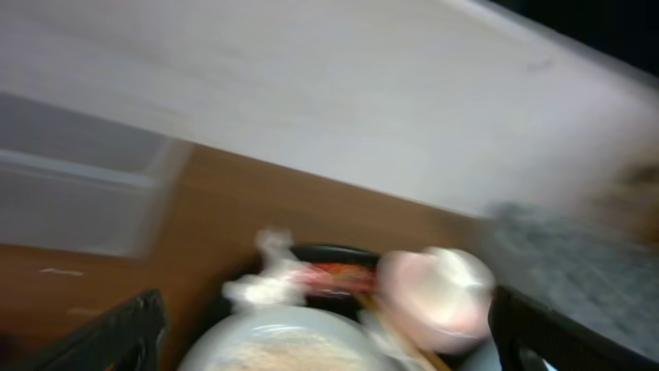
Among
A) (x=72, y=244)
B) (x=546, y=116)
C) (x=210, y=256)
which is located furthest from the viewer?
(x=546, y=116)

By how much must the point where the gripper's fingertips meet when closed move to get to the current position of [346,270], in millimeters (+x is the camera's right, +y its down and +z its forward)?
(20, 66, 301)

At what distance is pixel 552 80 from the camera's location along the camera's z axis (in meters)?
0.634

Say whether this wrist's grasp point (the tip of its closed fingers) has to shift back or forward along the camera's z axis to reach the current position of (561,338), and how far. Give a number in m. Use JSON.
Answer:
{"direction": "back", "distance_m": 0.028}

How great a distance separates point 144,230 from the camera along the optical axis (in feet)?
1.181

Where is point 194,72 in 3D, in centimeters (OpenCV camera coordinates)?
(-22.0, -18.3, 53.6)

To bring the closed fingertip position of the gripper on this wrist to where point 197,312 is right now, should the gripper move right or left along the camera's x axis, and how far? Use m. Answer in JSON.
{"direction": "left", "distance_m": 0.118}

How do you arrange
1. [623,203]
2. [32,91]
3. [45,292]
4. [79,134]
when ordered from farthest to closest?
[623,203]
[32,91]
[79,134]
[45,292]

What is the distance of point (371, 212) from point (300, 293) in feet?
0.925

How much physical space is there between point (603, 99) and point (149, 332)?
864 mm

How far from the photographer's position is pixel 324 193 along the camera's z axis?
1.970 ft

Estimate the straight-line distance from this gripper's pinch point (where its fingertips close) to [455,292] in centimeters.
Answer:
26.8

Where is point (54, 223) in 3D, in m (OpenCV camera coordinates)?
(-0.236, 0.032, 0.282)

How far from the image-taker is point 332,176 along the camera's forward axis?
661mm

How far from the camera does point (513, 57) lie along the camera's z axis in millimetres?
601

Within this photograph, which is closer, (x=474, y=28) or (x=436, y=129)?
(x=474, y=28)

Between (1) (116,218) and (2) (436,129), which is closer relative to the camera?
(1) (116,218)

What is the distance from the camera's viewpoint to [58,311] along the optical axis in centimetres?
25.4

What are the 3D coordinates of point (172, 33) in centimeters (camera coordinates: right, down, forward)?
(-24.1, -23.3, 50.6)

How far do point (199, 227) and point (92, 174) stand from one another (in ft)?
0.511

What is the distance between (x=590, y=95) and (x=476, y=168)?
261 mm

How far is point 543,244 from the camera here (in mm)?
596

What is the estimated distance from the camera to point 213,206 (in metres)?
0.446

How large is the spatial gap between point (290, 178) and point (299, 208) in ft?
0.320

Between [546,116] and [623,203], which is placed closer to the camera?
[546,116]

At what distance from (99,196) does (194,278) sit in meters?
0.115

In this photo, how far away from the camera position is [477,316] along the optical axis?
0.346 meters
